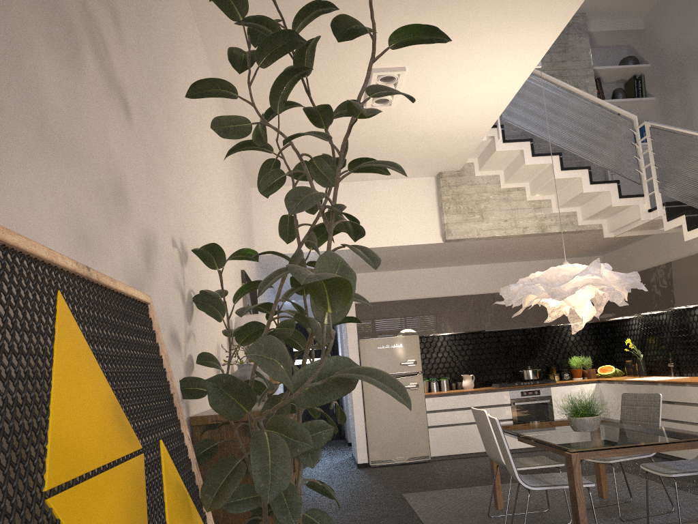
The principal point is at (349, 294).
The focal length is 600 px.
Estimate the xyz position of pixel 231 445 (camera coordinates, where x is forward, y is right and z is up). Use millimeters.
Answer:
(2684, -523, -666)

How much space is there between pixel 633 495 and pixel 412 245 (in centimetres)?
353

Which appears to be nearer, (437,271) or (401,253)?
(401,253)

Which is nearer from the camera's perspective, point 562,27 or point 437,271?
point 562,27

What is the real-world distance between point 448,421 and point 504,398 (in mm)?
854

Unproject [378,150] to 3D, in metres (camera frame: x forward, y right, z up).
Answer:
(6.29, 0.31, 1.51)

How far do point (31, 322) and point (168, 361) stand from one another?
2.84 ft

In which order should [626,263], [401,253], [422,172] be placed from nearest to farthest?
[422,172]
[401,253]
[626,263]

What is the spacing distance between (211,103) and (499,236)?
13.2ft

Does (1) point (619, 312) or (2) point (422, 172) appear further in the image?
(1) point (619, 312)

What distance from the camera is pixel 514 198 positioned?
7173 mm

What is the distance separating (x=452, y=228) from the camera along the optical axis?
7.08 metres

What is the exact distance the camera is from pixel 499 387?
8.43 m

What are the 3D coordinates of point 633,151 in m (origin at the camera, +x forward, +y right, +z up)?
(6.39, 3.01, 1.52)

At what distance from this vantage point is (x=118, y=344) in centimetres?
147

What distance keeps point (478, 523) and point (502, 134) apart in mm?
3877

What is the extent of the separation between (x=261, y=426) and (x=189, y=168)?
1954 millimetres

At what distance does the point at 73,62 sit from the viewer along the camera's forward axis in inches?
62.2

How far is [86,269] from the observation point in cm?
135

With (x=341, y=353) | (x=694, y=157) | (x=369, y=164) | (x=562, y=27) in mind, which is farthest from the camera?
(x=341, y=353)

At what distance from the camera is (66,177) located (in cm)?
147

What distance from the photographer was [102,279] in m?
1.45

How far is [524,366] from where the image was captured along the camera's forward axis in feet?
29.5
